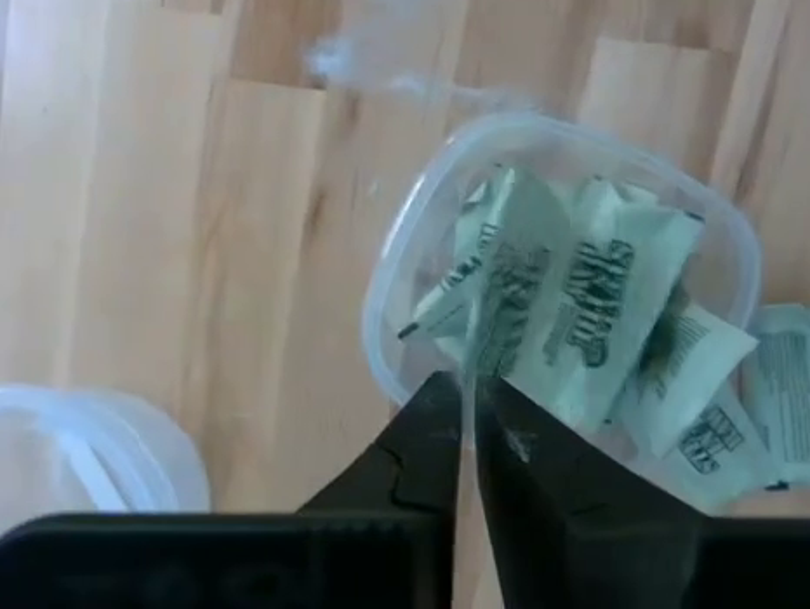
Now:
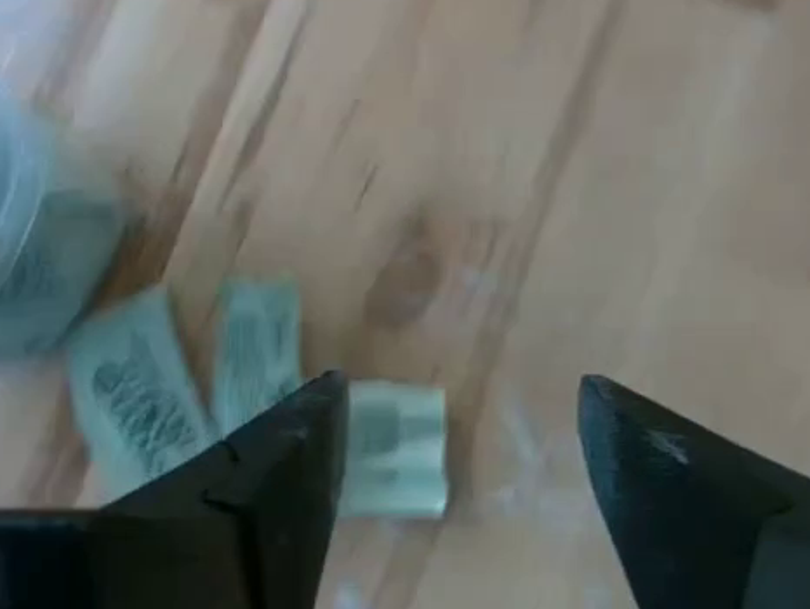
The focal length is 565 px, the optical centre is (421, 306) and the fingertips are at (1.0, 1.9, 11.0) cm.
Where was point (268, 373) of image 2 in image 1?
out of view
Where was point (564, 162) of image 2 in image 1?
out of view
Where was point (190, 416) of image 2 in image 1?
[738, 424]
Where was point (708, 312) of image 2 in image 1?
out of view
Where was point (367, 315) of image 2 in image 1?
out of view
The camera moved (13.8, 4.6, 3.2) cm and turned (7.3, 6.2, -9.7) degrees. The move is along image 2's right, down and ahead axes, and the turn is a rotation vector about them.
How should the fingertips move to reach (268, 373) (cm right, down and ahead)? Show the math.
Same point in image 1: out of view, so can't triangulate
Depth ~ 15.2 cm
Right of the camera = (x - centre x) * depth / focal length = (268 - 421) * 15.2 / 565 = -4.1 cm
Down from the camera = (y - centre y) * depth / focal length = (373 - 306) * 15.2 / 565 = 1.8 cm
Offset = (right, down, depth) - fingertips = (-4.1, 1.8, 15.2) - (1.0, 1.9, 11.0) = (-5.1, -0.1, 4.2) cm
Between the fingers? no
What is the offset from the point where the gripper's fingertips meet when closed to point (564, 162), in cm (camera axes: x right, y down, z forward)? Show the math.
Same point in image 1: out of view, so can't triangulate
Depth ~ 15.7 cm
Right of the camera = (x - centre x) * depth / focal length = (564 - 421) * 15.7 / 565 = 4.0 cm
Down from the camera = (y - centre y) * depth / focal length = (162 - 306) * 15.7 / 565 = -4.0 cm
Offset = (right, down, depth) - fingertips = (4.0, -4.0, 15.7) - (1.0, 1.9, 11.0) = (3.0, -5.9, 4.7) cm
Between the fingers? no
